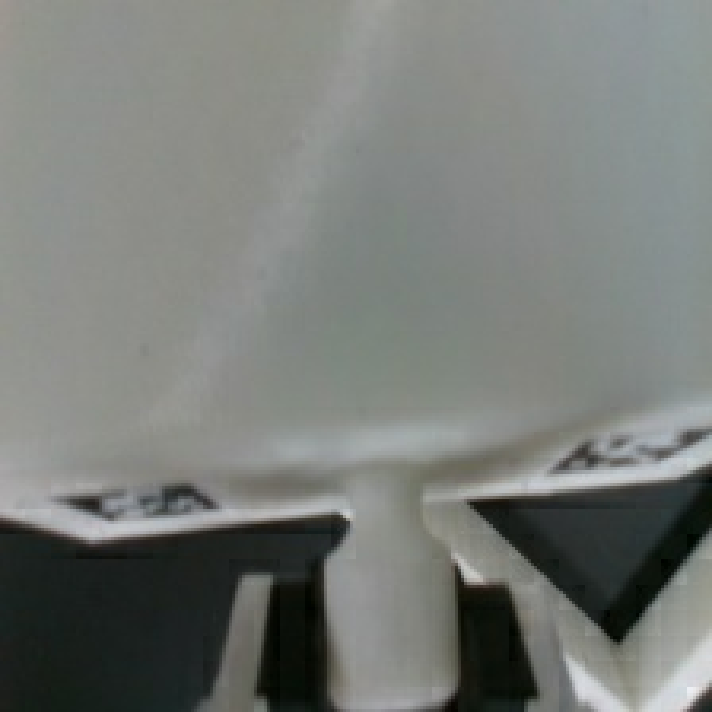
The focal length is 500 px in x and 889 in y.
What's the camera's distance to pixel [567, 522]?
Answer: roughly 29.9 centimeters
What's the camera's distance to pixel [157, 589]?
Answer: roughly 33.2 centimeters
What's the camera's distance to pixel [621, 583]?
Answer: roughly 31.1 centimeters
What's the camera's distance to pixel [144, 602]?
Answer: roughly 33.6 centimeters
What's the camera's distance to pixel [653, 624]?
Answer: roughly 31.0 centimeters
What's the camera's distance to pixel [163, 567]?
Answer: roughly 32.5 centimeters
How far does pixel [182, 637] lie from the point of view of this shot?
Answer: roughly 34.4 centimeters
